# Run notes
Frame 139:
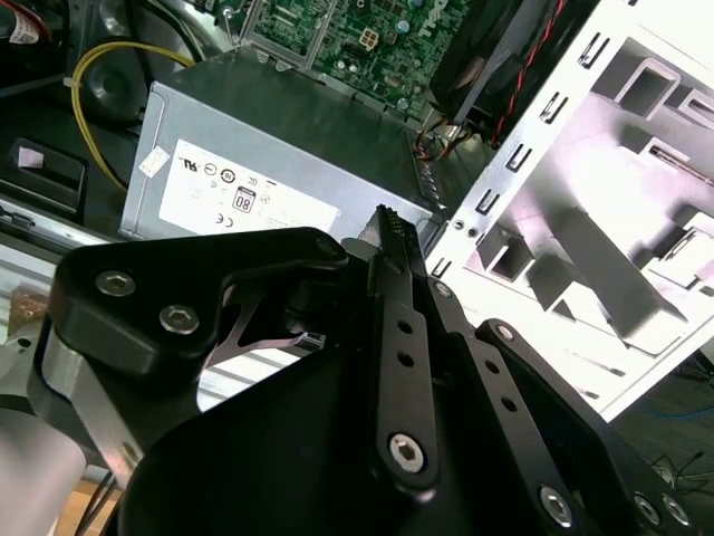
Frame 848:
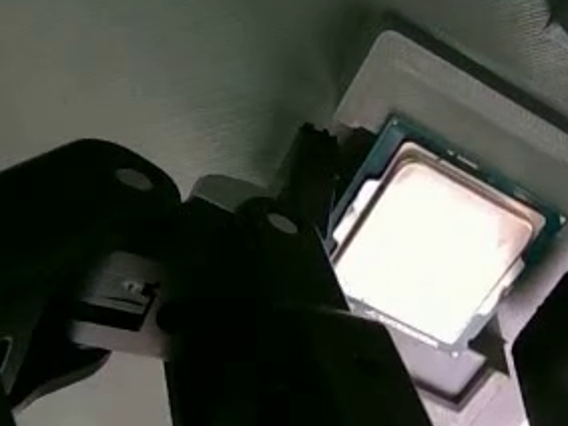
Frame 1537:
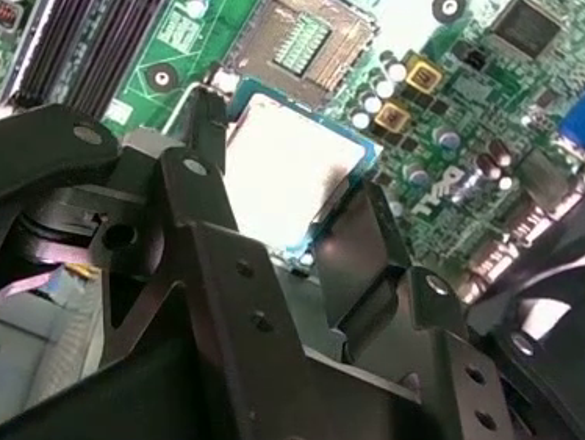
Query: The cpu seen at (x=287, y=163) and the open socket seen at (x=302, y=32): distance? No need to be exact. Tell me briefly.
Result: It's about 9 centimeters.
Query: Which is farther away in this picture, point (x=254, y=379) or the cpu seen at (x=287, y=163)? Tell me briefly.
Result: The cpu seen at (x=287, y=163), I'd say.
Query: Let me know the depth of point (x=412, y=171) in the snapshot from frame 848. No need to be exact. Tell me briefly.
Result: 14 centimeters from the camera.
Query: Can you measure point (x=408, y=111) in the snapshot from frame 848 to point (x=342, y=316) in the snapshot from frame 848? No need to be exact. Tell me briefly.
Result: 5 centimeters or so.
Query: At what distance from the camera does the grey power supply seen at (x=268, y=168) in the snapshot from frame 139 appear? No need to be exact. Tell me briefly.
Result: About 20 centimeters from the camera.
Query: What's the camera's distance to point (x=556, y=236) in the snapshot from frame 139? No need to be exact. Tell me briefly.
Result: Roughly 38 centimeters.
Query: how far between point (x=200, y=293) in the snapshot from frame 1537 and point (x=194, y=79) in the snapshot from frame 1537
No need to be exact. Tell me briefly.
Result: Roughly 16 centimeters.
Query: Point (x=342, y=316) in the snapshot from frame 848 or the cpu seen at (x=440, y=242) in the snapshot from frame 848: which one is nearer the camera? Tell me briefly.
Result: I'd say point (x=342, y=316) in the snapshot from frame 848.
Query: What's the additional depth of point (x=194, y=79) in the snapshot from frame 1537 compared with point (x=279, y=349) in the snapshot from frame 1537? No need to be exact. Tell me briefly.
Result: 15 centimeters farther.
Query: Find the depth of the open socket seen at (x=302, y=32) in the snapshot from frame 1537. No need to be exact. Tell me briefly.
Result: Its depth is about 22 centimeters.
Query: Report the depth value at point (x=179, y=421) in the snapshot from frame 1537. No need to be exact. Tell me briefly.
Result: I'd estimate 7 centimeters.
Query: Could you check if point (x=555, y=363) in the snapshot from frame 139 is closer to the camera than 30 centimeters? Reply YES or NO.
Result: NO.
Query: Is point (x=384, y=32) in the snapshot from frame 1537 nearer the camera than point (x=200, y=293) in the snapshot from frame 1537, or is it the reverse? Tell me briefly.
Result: Closer: point (x=200, y=293) in the snapshot from frame 1537
